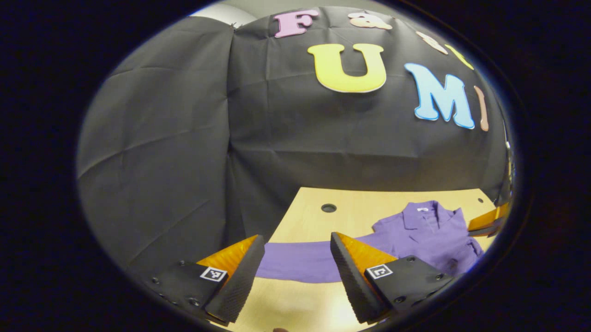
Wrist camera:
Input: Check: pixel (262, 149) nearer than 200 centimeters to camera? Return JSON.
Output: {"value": true}
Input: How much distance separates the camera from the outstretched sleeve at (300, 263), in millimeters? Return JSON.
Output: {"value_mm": 308}
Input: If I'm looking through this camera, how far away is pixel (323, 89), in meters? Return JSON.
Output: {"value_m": 0.563}
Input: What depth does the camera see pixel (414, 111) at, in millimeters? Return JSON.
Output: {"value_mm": 446}
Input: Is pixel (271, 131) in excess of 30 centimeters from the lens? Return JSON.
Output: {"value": true}
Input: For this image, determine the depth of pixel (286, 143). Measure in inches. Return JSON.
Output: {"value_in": 27.1}
